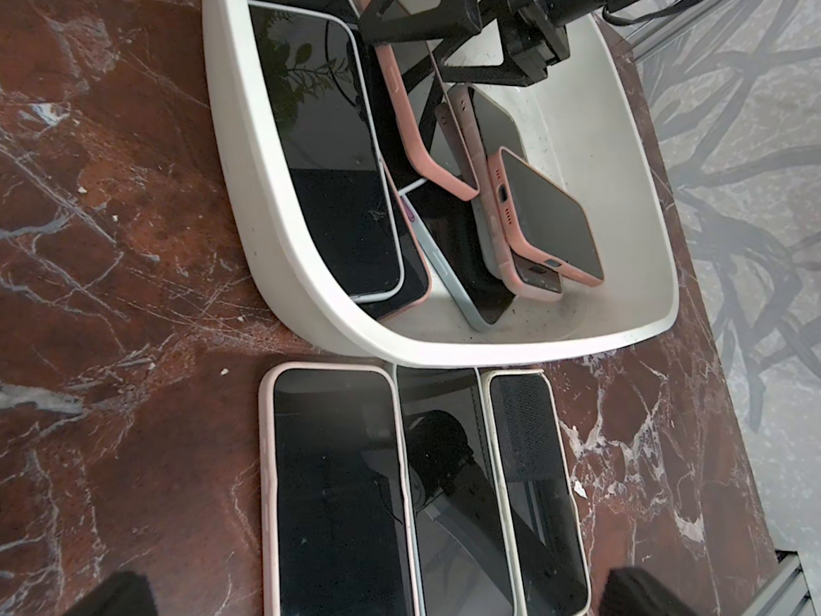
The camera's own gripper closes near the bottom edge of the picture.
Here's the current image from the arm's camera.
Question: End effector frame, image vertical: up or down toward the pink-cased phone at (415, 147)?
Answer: up

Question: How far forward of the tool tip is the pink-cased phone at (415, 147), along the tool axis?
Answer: around 8.5 inches

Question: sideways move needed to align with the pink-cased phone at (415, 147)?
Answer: right 0.9 inches

